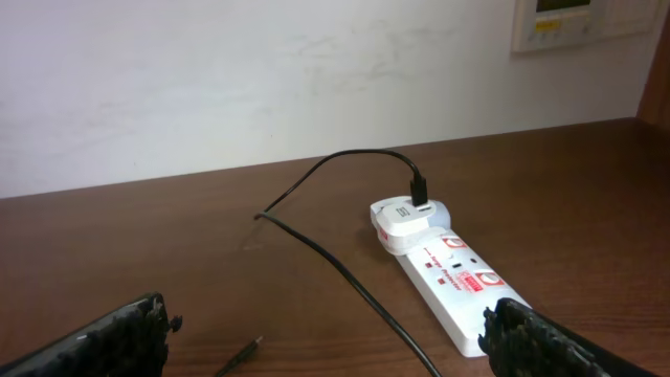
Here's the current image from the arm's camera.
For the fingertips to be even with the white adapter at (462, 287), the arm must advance 153 millimetres.
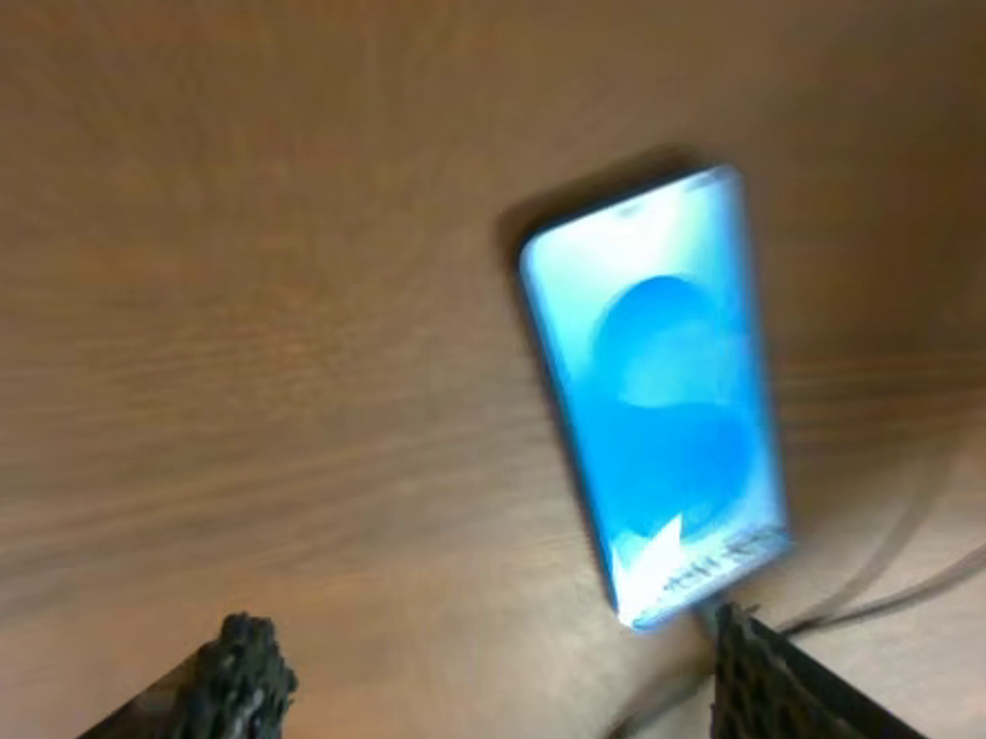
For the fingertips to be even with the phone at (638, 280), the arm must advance 160 millimetres.
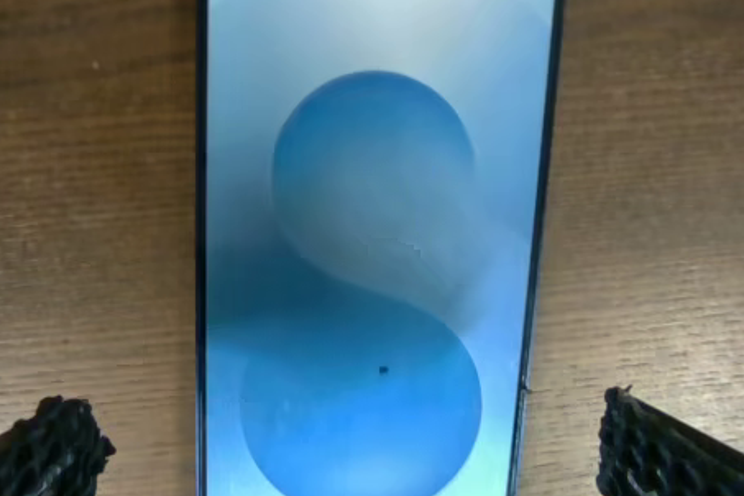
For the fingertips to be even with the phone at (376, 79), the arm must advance 46 millimetres.
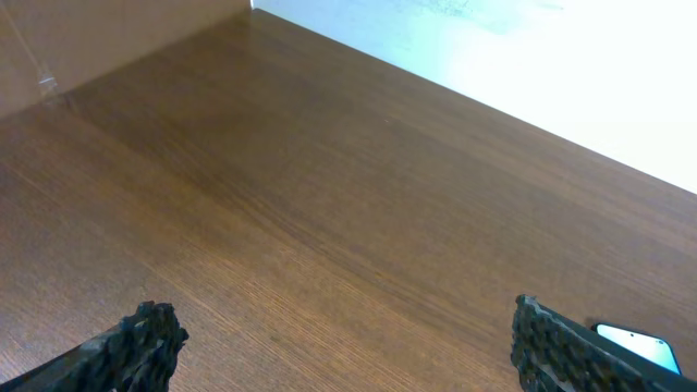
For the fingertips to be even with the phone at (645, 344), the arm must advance 178 millimetres.
